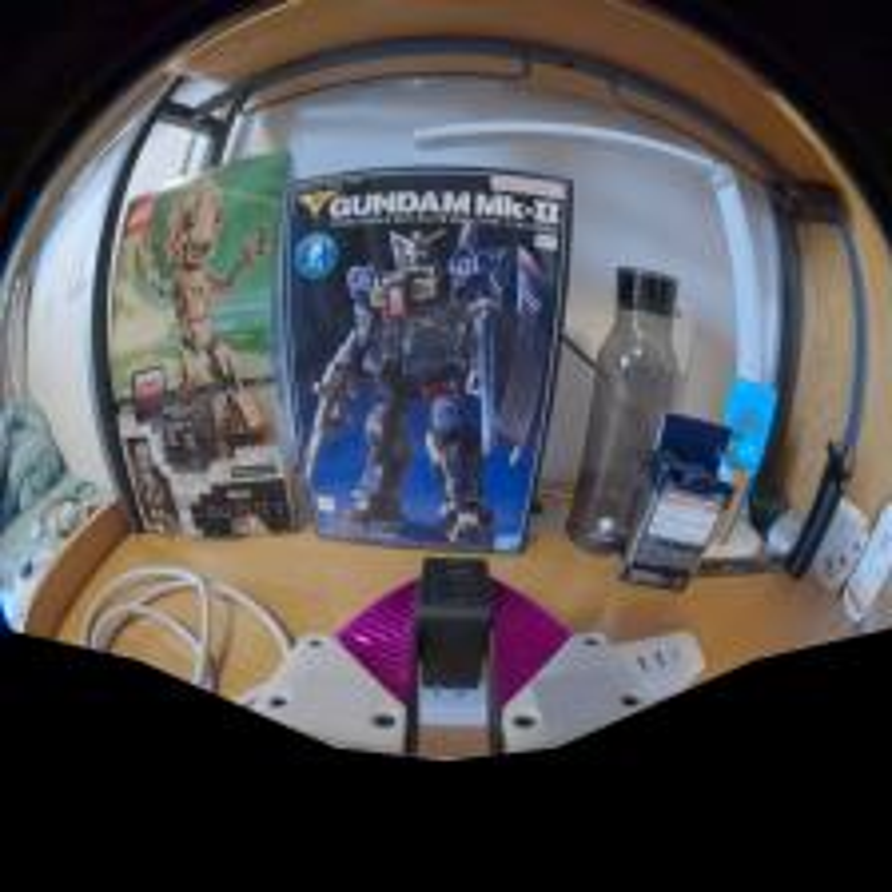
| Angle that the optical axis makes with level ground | 23 deg |
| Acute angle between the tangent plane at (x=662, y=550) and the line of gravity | 2 deg |
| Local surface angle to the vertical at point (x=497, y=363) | 3 deg |
